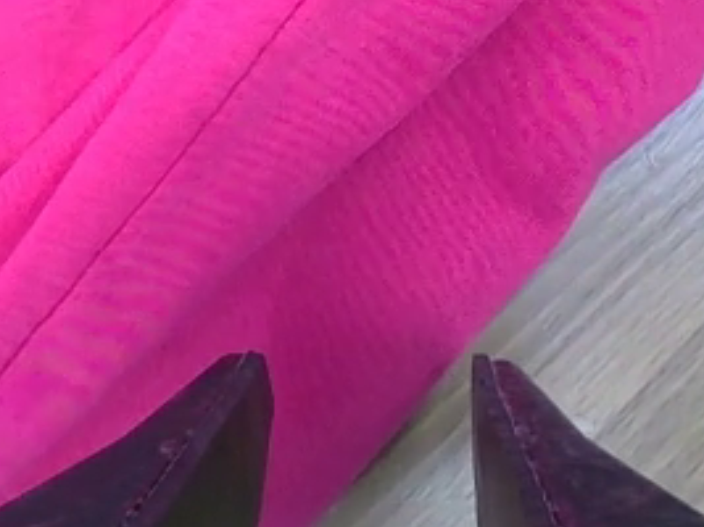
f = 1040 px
The camera is separated from pixel <112, 504> by 9.1 cm.
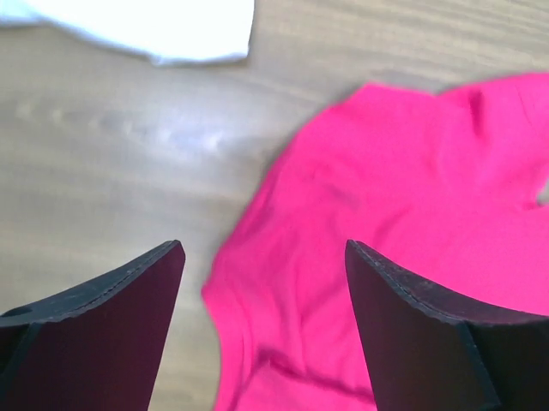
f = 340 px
The camera is separated from pixel <527, 296> by 28.7 cm.
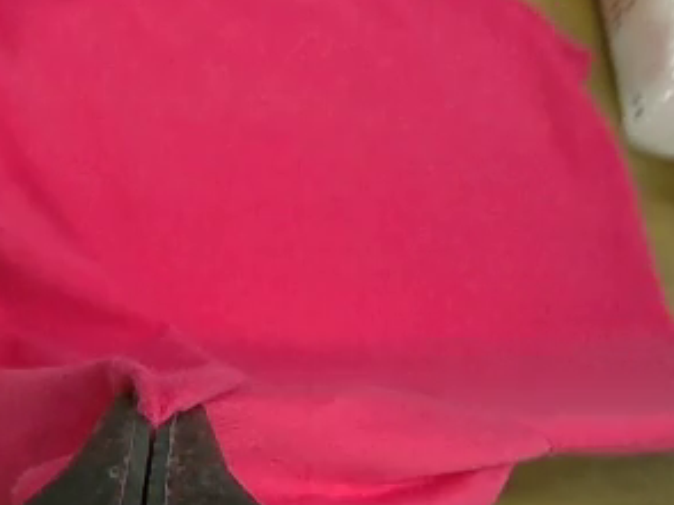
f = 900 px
The camera is separated from pixel <262, 19> by 51.5 cm.
